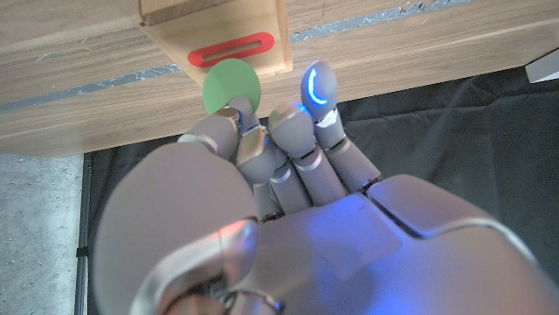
In the real scene, the point at (397, 86) and the point at (432, 17) are separated by 223 mm, point to point.
Seen from the camera, the point at (104, 156) lies at a depth of 608 mm.
The point at (351, 64) is at a depth of 356 mm.
Depth comparison of the point at (356, 85) and the point at (134, 21): the farther is the point at (356, 85).
The distance between the lens and the point at (431, 168) is 518 mm.
Measured from the camera, the point at (397, 86) is 489 mm away.
